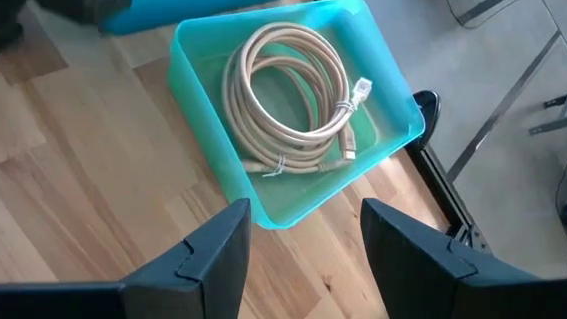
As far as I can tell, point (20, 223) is 227mm from the camera.
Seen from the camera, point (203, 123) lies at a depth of 274mm.
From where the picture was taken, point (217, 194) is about 311mm away.
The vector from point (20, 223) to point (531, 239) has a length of 2918mm.
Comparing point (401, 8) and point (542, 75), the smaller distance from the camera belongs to point (401, 8).
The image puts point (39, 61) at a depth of 258mm.
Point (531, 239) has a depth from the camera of 2321mm.
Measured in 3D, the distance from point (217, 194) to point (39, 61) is 184mm.
